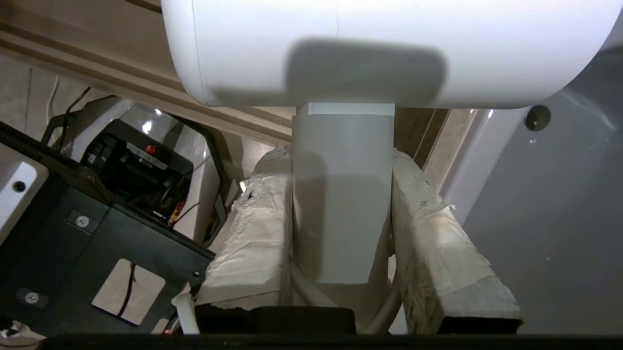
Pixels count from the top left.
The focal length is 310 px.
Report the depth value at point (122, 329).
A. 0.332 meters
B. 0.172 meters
A

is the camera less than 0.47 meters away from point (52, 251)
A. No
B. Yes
B

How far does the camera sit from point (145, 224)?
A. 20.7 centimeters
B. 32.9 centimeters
B

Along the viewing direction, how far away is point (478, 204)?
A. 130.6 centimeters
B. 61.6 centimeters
B

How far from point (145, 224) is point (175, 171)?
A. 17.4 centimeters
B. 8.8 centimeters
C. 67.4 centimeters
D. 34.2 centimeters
C

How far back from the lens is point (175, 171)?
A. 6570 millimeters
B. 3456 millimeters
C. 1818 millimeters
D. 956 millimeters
D

